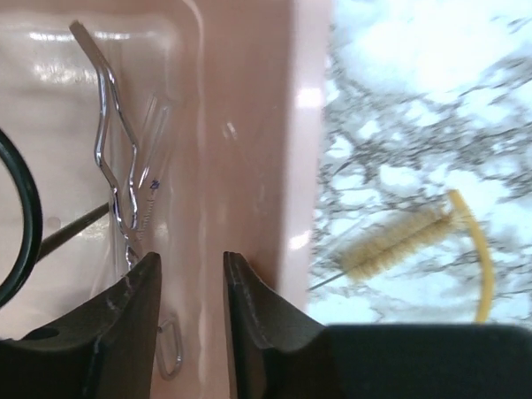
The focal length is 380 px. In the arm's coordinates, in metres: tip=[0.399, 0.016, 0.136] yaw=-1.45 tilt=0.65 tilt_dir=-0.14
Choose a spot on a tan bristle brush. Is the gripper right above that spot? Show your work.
Tan bristle brush: at (421, 232)
Going straight down, the gripper lands at: (167, 201)
Error right in the image ≈ 0.199 m
Error up in the image ≈ -0.034 m
Image right, in the arm's axes = (cos(yaw), sin(yaw)) = (cos(-1.45), sin(-1.45)) = (0.121, -0.993)
Image up, in the arm's axes = (-sin(yaw), cos(yaw)) = (0.993, 0.121)
Move = error right · image right + error up · image up = 0.199 · (0.121, -0.993) + (-0.034) · (0.993, 0.121) = (-0.010, -0.202) m
New position = tip + move = (0.399, 0.016) + (-0.010, -0.202) = (0.389, -0.186) m
Length of the move = √((-0.010)² + (-0.202)²) = 0.202 m
Lined up (within 0.02 m)? 0.202 ≥ 0.02, so no
